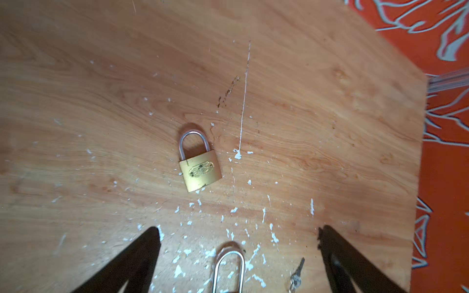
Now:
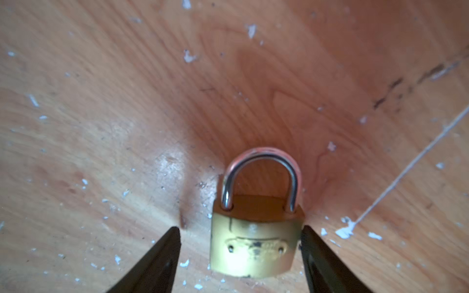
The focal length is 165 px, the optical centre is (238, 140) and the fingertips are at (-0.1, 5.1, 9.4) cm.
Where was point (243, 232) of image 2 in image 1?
[193, 162]
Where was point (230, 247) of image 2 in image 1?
[191, 173]
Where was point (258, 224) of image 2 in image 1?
[196, 157]
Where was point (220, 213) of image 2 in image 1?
[182, 160]
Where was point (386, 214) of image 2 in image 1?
[247, 141]
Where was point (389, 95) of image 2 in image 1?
[220, 102]
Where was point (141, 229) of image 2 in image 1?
[148, 198]
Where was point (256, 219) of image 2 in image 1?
[194, 156]
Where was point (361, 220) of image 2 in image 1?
[240, 147]
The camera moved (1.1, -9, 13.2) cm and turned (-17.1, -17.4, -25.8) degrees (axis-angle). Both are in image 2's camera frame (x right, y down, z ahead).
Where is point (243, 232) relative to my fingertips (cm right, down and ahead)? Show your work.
Same point in image 1: (193, 162)
Lens distortion: small
Without the rotation = (193, 162) rotated by (17.1, 17.4, 25.8) degrees = (249, 103)
Disparity in y = 103 - 232 = -129 px
Pixels from centre = 103 - 140 = -37 px
Depth = (focal length * move down - pixels from centre * move ahead) / disparity = (165 * (-9) - (-37) * 13.2) / (-129) = (-1485 - (-488.4)) / (-129) = -996.6 / (-129) = 7.7 cm
Right of the camera: about 0.2 cm
Down from the camera: about 4.0 cm
Offset = (right, down, depth) - fingertips = (0.2, 4.0, 7.7) - (-0.1, 5.1, 9.4) = (0.3, -1.1, -1.7) cm
Would the fingertips close on that exact spot? maybe
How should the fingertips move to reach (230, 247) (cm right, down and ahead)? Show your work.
Same point in image 1: (191, 173)
Lens distortion: small
Without the rotation = (191, 173) rotated by (17.1, 17.4, 25.8) degrees = (243, 112)
Disparity in y = 112 - 247 = -135 px
Pixels from centre = 112 - 140 = -28 px
Depth = (focal length * move down - pixels from centre * move ahead) / disparity = (165 * (-9) - (-28) * 13.2) / (-135) = (-1485 - (-369.6)) / (-135) = -1115.4 / (-135) = 8.3 cm
Right of the camera: about -0.4 cm
Down from the camera: about 5.0 cm
Offset = (right, down, depth) - fingertips = (-0.4, 5.0, 8.3) - (-0.1, 5.1, 9.4) = (-0.3, -0.1, -1.1) cm
Would the fingertips close on that exact spot? yes
